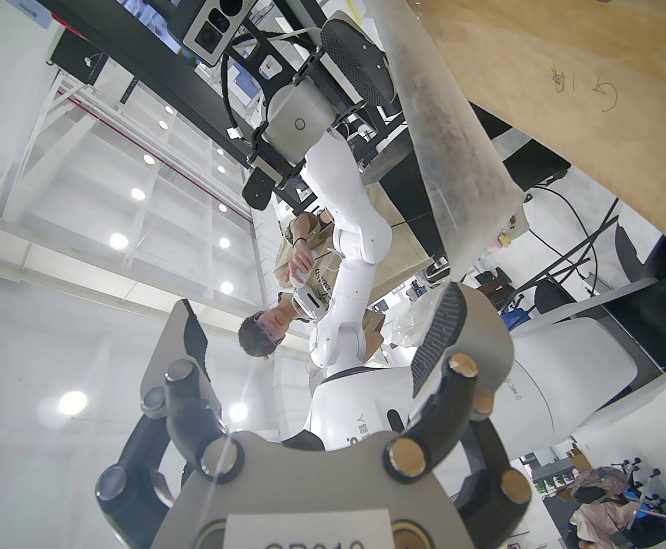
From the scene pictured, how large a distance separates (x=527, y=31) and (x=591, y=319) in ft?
1.890

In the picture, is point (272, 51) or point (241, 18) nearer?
point (241, 18)

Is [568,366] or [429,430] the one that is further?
[568,366]

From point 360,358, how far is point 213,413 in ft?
1.797

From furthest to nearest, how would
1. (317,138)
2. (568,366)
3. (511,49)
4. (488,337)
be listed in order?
(568,366), (317,138), (511,49), (488,337)

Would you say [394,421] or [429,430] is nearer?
[429,430]

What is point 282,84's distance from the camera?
0.782 feet

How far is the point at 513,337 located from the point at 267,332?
0.720 metres

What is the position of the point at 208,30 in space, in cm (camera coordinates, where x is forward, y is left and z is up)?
(17.2, 8.7, 18.3)

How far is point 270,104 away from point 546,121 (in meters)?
0.218

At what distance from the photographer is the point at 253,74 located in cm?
23.3

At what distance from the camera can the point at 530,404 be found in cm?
41.0

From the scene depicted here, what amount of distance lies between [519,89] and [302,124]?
15.0 cm

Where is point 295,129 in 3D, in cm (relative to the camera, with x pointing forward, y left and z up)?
(20.5, 2.5, 12.0)

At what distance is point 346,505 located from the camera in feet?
0.157

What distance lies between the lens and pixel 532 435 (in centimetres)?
41.7

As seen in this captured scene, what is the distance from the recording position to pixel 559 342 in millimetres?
421

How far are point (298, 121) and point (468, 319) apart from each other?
0.198 meters

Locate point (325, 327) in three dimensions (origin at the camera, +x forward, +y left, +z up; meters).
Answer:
(0.585, -0.001, -0.127)

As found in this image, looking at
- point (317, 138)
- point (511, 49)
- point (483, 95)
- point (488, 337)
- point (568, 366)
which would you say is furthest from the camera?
point (568, 366)

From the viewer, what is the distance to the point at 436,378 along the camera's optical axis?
7.5 cm

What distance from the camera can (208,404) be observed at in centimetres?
7.2

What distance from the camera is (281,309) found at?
0.948m
